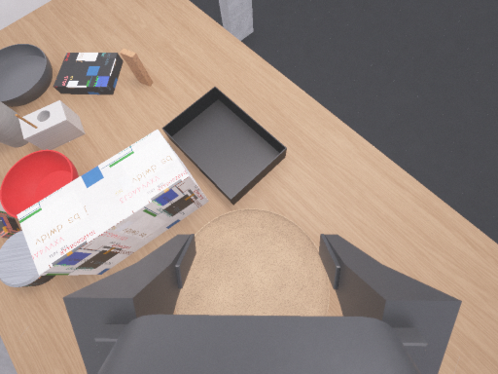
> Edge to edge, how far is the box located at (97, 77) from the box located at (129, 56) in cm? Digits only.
4.6
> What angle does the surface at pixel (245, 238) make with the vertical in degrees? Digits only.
90
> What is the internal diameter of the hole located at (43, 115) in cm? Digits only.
2.3
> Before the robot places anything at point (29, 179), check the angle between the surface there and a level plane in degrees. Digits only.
55
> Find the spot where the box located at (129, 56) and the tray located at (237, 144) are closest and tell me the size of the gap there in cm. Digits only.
12.1
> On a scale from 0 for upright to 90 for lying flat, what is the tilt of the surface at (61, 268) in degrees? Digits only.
0
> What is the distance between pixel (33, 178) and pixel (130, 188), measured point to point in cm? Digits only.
25.9
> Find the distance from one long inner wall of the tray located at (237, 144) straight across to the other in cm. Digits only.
11.7
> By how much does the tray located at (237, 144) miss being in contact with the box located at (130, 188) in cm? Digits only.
1.2
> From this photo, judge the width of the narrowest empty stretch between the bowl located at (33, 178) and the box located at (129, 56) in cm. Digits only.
19.5
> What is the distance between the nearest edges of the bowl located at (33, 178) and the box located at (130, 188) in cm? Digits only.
3.1
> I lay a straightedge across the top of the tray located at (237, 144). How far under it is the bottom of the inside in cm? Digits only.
3.3
